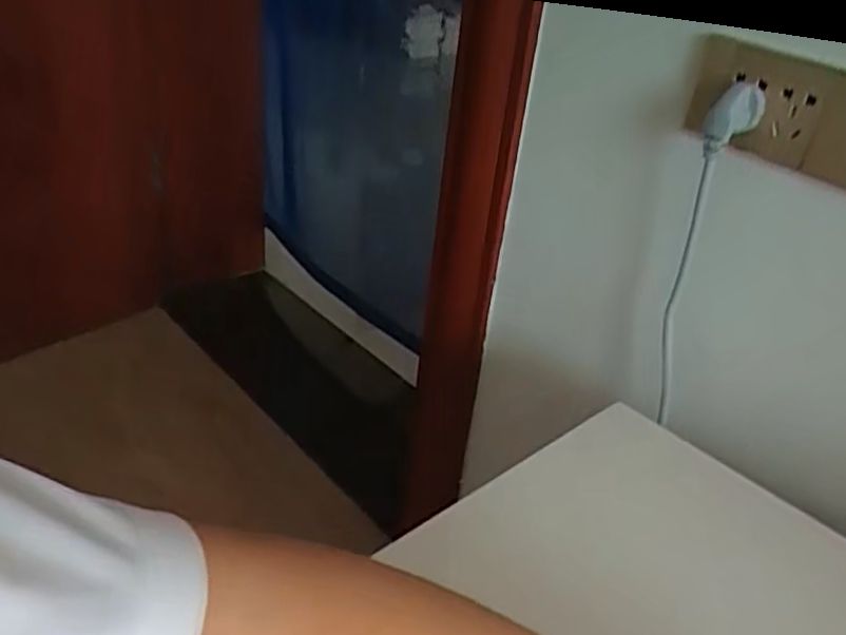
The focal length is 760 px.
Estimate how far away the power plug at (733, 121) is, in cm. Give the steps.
Edges: (703, 140), (763, 92)
Actual size ≈ 5.3 cm
Size in pixels = √((763 - 703)² + (140 - 92)²) = 77 px
Depth = focal length · actual size / size in pixels = 760 · 5.3 / 77 = 52.3 cm
